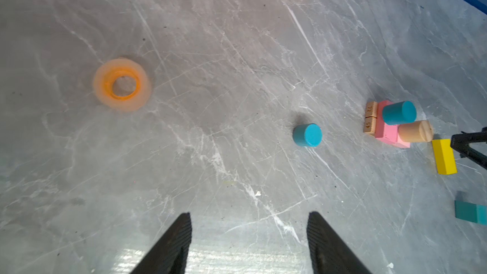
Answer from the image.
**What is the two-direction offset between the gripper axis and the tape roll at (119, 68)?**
Left: 138mm and up: 39mm

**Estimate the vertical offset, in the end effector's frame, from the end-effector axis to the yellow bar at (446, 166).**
Down: 147mm

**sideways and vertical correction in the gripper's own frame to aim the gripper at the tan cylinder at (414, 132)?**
Right: 249mm and down: 59mm

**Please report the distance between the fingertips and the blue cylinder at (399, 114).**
Roughly 287mm

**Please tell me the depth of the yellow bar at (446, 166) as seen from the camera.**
Roughly 349mm

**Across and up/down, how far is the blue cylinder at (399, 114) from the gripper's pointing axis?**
Right: 220mm and down: 32mm

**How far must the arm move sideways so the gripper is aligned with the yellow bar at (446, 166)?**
Right: 367mm

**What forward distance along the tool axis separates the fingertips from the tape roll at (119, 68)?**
Roughly 144mm

